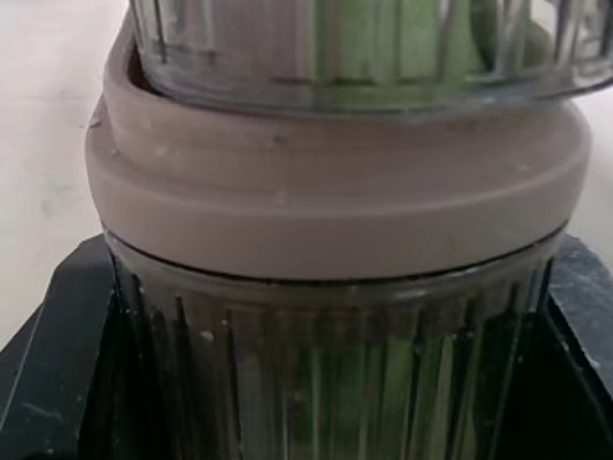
Please determine how far apart the spot at (489,315) and the spot at (8,211) are. Answer in centimetres.

Approx. 14.0 cm.

What depth would a depth sensor at the camera report for the spot at (489,315) (centimetres)?

Approx. 6.5 cm.

Say whether the spot at (8,211) sits closer to the lens than the spot at (473,390) does. True or false?

False.

how far is the spot at (603,291) from the spot at (603,399) in real life
Answer in centimetres.

Approx. 1.4 cm.

Need depth of the spot at (166,338) from the camera. Answer in centimetres.

Approx. 6.7 cm.

Along the viewing direction, how far away is the spot at (603,291) (centimetres)?

Approx. 7.5 cm.

If I drew a straight line from the spot at (166,338) to the spot at (473,390), how long would it be (centimetres)?

Approx. 2.9 cm.

The spot at (58,394) is how far from the camera (centimetres)?

Approx. 6.2 cm.

